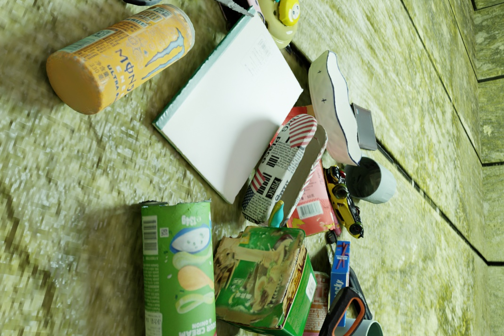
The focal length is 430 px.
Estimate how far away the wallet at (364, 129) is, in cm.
96.0
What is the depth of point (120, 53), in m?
0.383
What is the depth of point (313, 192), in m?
0.627
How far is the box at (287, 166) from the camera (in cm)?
57.3
